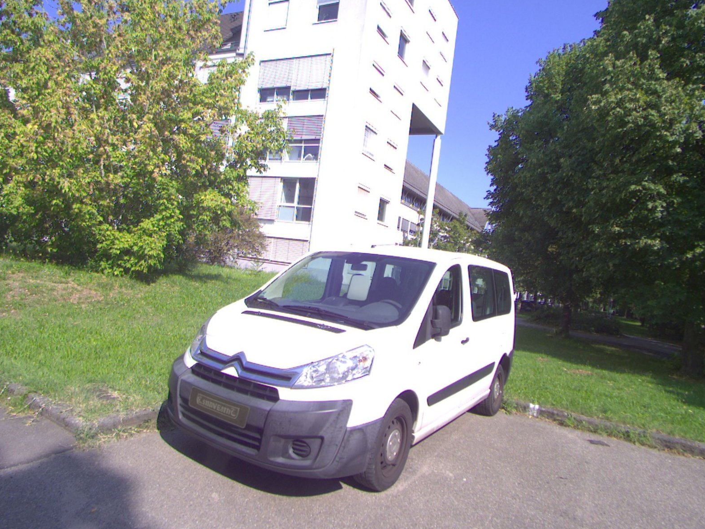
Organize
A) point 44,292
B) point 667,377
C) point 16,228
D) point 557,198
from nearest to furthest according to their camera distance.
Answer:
1. point 44,292
2. point 16,228
3. point 667,377
4. point 557,198

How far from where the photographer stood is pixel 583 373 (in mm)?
9480

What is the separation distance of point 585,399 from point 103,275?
969cm

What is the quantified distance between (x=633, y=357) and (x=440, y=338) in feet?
45.2

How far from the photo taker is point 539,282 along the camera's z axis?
1667 cm

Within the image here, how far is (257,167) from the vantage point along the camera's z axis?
11.1 meters

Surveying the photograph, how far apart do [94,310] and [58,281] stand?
1881 mm

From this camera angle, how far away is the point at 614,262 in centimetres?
1039

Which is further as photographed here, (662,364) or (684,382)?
(662,364)

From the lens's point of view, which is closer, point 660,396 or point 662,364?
point 660,396

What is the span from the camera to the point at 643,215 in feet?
32.2

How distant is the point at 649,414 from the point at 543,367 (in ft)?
10.4

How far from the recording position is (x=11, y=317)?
6.42 m

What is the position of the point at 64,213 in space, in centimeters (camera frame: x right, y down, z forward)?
(-658, -112, 980)

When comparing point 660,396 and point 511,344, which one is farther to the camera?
point 660,396

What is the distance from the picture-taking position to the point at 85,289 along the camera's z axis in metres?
8.42

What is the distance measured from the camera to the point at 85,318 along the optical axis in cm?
693

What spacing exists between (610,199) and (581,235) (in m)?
2.76

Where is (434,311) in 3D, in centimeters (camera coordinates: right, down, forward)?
(67, 38, 369)

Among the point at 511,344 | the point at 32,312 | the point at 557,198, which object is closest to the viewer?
the point at 511,344

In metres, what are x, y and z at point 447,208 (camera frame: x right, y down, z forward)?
(14.11, -7.95, 66.92)

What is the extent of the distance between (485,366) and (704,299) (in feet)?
27.3

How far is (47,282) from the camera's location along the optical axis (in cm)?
835
